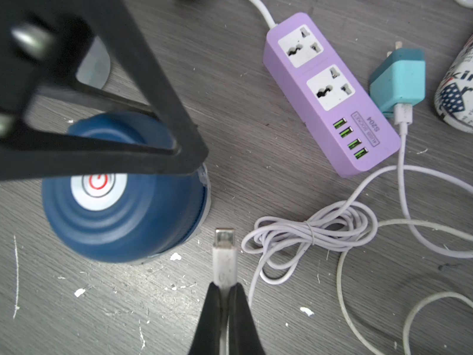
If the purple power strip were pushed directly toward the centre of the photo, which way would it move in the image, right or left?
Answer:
left
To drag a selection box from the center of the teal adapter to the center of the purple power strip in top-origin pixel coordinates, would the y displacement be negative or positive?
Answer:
positive
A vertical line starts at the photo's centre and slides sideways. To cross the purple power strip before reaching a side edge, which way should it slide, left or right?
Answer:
right
